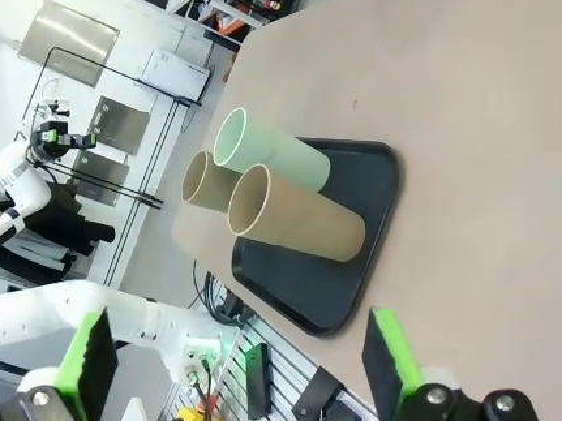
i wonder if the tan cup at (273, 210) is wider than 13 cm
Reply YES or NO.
NO
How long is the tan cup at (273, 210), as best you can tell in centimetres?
17 cm
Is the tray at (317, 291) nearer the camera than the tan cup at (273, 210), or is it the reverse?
the tan cup
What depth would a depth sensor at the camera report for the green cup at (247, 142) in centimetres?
61 cm
